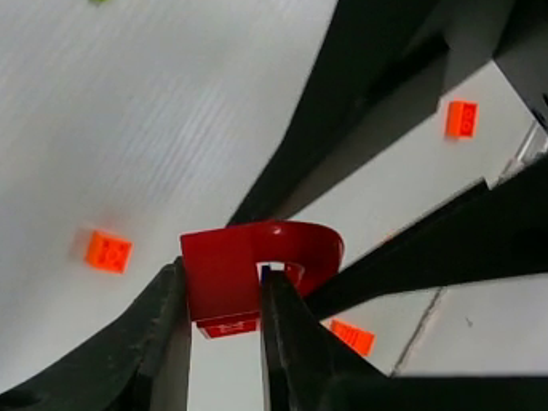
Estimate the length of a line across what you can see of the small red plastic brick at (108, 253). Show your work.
Physical size ≈ 2.0 cm
Edges: (87, 246), (128, 260)
Size in pixels = sqrt((128 - 87)^2 + (260 - 246)^2) = 43 px
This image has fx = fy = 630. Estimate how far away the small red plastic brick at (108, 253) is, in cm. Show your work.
Distance from the camera = focal length * physical size / size in pixels = 630 * 2.0 / 43 = 29.3 cm
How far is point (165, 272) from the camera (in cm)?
13.9
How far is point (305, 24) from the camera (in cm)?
34.8
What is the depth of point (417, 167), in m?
0.418
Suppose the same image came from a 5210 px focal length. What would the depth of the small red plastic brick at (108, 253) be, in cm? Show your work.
Distance from the camera = focal length * physical size / size in pixels = 5210 * 2.0 / 43 = 242.3 cm
